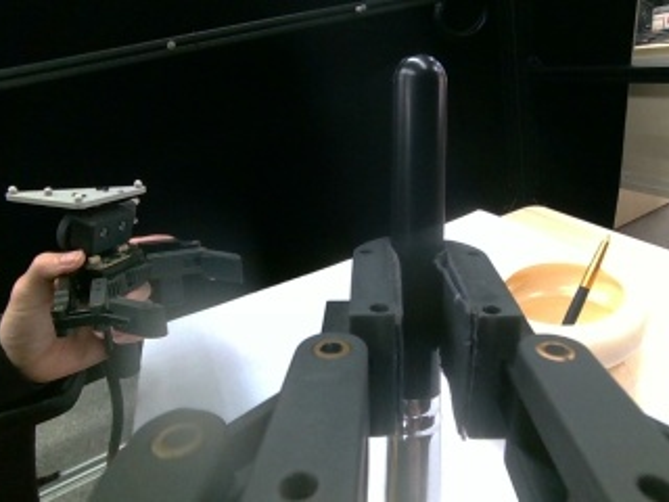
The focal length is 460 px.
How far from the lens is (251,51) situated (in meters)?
1.158

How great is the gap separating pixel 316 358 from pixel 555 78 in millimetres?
1516

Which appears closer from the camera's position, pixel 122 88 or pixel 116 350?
pixel 116 350

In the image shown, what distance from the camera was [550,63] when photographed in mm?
1341

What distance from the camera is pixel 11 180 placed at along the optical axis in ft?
3.569

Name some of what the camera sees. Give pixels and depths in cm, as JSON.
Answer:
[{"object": "black brush", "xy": [419, 157], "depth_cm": 8.2}, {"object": "cream ringed holder", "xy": [573, 306], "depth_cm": 29.9}]

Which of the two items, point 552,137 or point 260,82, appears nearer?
point 260,82

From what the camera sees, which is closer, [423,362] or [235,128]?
[423,362]

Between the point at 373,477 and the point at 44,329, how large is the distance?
28.7 cm

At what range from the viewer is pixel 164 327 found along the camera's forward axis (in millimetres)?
313

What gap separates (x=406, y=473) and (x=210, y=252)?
349 millimetres

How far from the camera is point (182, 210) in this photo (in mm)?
1210

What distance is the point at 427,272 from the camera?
8.9cm

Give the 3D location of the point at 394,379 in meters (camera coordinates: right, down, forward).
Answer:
(0.010, 0.020, 0.072)

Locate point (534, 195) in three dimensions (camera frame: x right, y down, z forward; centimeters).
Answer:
(71.0, -19.7, 155.3)

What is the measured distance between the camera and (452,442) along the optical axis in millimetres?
322

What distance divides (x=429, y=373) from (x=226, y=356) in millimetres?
435

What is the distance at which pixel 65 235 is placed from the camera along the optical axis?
36.1 centimetres
